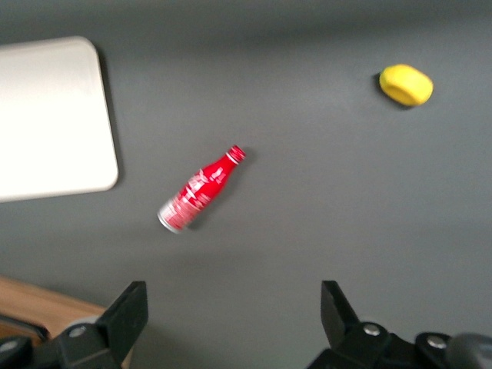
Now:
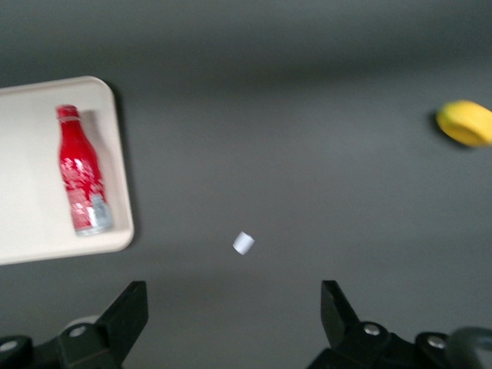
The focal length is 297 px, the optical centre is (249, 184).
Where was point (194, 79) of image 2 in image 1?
[166, 42]
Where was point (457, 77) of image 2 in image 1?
[400, 41]
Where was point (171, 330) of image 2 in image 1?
[150, 257]
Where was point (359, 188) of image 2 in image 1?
[308, 141]
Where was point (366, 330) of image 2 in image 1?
on the gripper
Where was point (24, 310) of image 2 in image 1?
[32, 237]
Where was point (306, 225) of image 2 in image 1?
[262, 172]
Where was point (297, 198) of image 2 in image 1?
[255, 149]
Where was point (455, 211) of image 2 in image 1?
[391, 163]
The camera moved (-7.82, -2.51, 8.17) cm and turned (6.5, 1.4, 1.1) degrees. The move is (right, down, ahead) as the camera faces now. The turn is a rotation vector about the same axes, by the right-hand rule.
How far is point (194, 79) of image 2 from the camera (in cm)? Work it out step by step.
In image 1: (166, 42)
Lens distortion: small
Without the rotation = (166, 42) rotated by (-6.5, -1.4, -1.1) degrees = (160, 82)
Disparity in x = 160 − 194 = -34 px
Pixels from centre = 160 − 249 = -89 px
Depth = (focal length × move right − pixels from centre × move ahead) ÷ disparity = (297 × (-7.82) − (-89) × 8.17) ÷ (-34) = (-2322.54 − (-727.13)) ÷ (-34) = -1595.41 ÷ (-34) = 46.9 cm
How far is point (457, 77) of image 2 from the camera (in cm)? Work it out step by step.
In image 1: (400, 41)
Lens distortion: small
Without the rotation = (400, 41) rotated by (-6.5, -1.4, -1.1) degrees = (382, 79)
Disparity in x = 382 − 457 = -75 px
Pixels from centre = 382 − 249 = 133 px
Depth = (focal length × move right − pixels from centre × move ahead) ÷ disparity = (297 × (-7.82) − 133 × 8.17) ÷ (-75) = (-2322.54 − 1086.61) ÷ (-75) = -3409.15 ÷ (-75) = 45.5 cm
